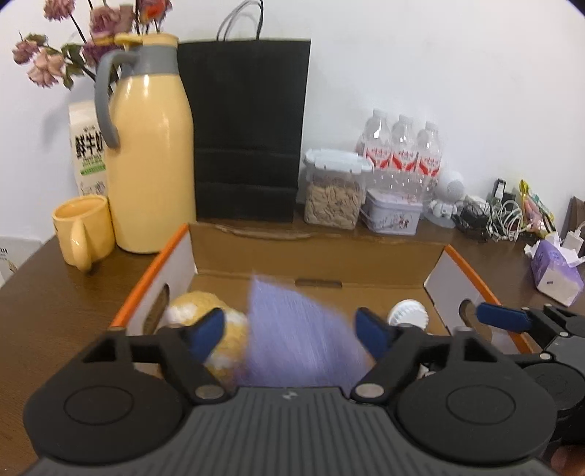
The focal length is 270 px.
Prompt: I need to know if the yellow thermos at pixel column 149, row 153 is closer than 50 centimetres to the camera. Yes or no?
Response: yes

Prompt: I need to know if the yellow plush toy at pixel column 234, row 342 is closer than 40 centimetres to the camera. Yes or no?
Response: yes

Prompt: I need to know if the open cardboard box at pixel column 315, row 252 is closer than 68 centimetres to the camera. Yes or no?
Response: yes

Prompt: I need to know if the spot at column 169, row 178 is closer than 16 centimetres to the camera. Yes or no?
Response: no

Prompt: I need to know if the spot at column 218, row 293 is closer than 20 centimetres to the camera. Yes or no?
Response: no

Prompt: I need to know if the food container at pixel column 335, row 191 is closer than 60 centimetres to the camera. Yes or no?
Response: yes

